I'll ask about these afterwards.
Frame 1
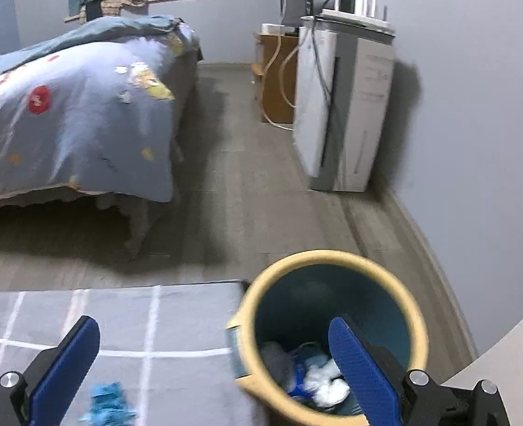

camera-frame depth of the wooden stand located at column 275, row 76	1366 mm
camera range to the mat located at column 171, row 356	308 mm
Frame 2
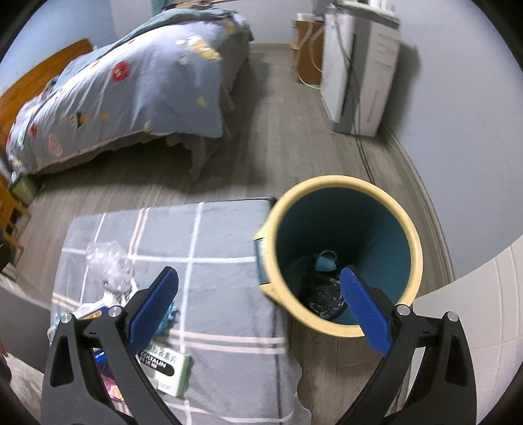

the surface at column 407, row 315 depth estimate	57 mm
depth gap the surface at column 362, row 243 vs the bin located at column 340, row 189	68 mm
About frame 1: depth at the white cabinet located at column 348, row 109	848 mm
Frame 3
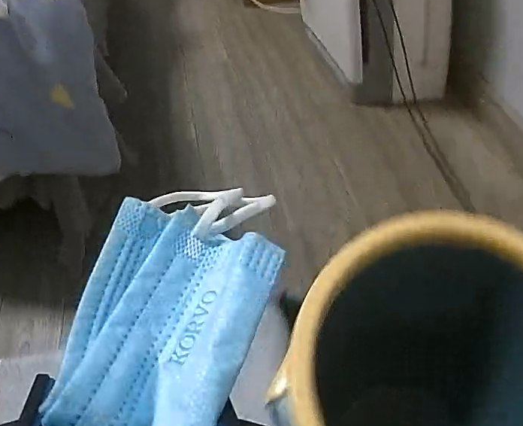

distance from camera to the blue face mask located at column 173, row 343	106 mm
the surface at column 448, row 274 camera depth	378 mm
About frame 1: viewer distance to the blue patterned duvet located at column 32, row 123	517 mm
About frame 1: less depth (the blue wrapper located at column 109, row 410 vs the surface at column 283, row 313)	the blue wrapper located at column 109, row 410
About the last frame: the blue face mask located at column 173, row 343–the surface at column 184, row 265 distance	24 mm
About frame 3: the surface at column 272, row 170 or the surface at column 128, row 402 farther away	the surface at column 272, row 170
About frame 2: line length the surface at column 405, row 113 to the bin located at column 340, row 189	657 mm
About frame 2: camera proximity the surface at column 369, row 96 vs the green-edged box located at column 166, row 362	the green-edged box located at column 166, row 362
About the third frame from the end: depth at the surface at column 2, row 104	484 mm
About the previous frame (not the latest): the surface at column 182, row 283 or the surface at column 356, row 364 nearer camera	the surface at column 182, row 283
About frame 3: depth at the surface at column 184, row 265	123 mm
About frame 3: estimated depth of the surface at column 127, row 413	92 mm
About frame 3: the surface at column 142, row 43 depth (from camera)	1288 mm
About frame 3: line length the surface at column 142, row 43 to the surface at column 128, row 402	1350 mm
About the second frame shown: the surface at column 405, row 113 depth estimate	595 mm
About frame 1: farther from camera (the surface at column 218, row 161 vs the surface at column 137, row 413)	the surface at column 218, row 161
